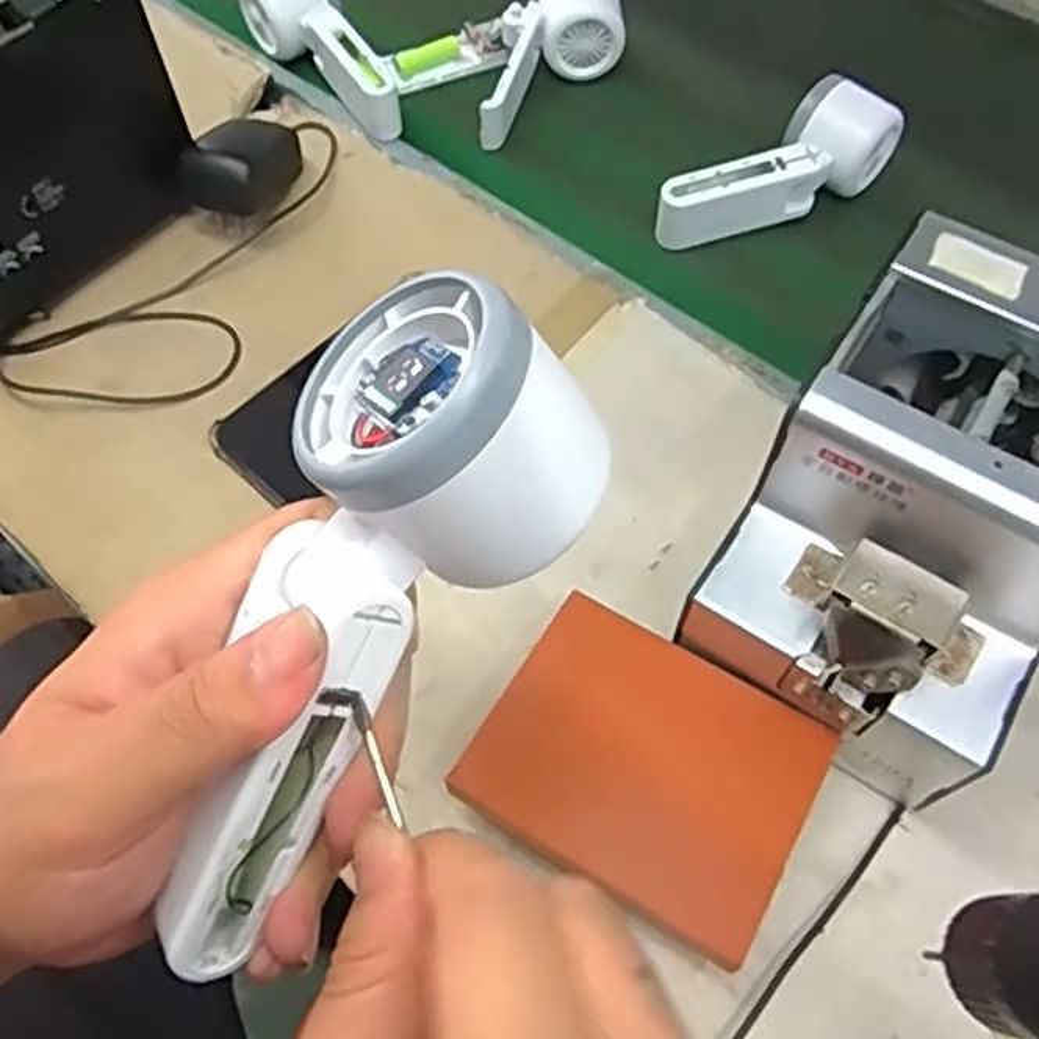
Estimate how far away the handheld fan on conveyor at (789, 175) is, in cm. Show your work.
Opposite edges: (664, 249), (889, 101)
Actual span: about 17.3 cm
Apparent span = sqrt((889 - 664)^2 + (249 - 101)^2) = 269 px
Focal length: about 920 px
Depth = focal length * actual span / apparent span = 920 * 17.3 / 269 = 59.2 cm
